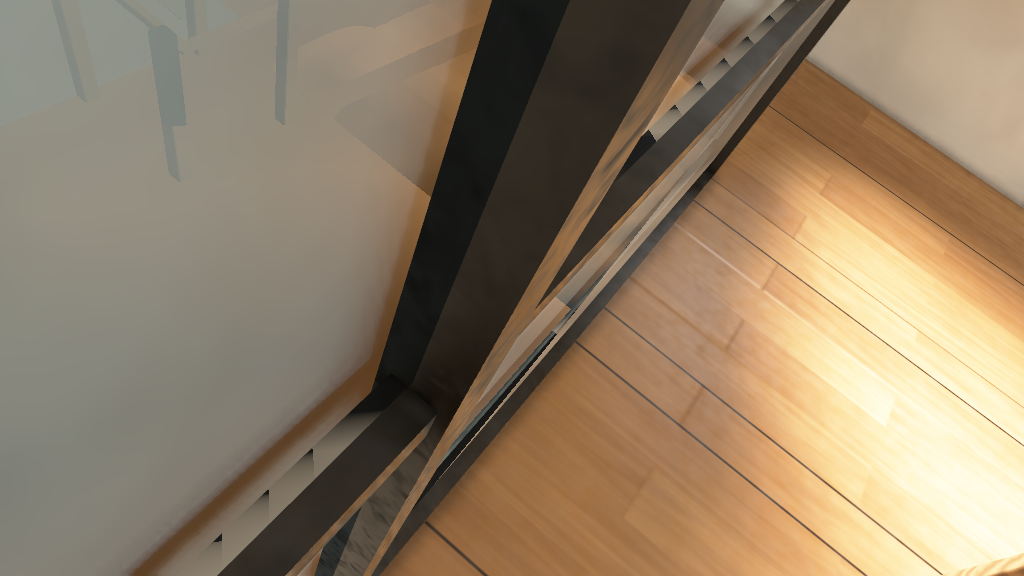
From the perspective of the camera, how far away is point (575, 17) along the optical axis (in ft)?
0.707

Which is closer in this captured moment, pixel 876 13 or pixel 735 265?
pixel 735 265

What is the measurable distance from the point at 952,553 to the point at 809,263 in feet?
2.951

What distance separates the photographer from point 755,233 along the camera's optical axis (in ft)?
7.180

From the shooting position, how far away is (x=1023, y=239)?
2.658 metres

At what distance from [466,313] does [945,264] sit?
2.587m

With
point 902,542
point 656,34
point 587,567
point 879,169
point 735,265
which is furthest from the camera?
point 879,169

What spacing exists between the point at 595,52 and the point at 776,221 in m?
2.213

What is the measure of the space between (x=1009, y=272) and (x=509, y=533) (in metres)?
2.213

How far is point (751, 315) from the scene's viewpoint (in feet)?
6.484

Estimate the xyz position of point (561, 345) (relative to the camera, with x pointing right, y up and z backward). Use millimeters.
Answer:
(121, -140, -1653)

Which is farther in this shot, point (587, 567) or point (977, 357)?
point (977, 357)

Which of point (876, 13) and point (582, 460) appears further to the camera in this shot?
point (876, 13)

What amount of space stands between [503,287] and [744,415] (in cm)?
160.5

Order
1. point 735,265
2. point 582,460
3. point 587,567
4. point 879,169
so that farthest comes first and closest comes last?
point 879,169 → point 735,265 → point 582,460 → point 587,567

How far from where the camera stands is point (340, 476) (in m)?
0.392

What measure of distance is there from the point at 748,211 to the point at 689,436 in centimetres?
90.5

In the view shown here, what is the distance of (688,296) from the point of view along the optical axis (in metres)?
1.943

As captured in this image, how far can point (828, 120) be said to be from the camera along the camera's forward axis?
271.6cm

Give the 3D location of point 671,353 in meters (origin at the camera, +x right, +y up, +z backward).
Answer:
(0.425, -0.175, -1.807)

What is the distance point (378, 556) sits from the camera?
0.784 meters

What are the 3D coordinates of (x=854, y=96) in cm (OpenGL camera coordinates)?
(146.1, 81.7, -289.0)

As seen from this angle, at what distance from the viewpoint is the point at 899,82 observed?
279.1cm
